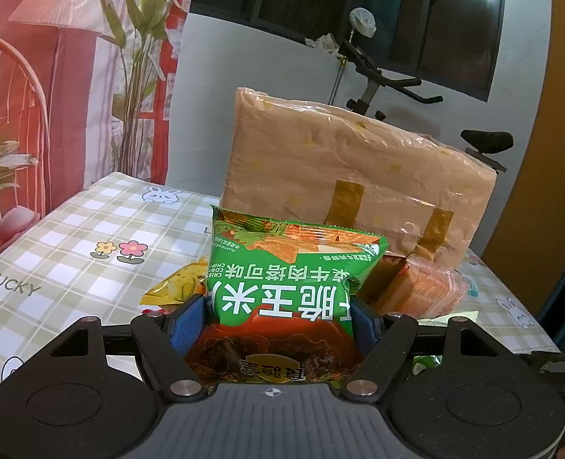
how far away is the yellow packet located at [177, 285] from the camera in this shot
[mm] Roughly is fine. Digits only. 241
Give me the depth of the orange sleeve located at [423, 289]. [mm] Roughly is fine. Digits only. 267
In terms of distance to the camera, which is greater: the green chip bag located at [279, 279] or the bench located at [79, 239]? bench
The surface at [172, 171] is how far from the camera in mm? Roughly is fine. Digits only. 1214
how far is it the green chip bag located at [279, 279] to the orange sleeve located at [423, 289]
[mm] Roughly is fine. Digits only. 196
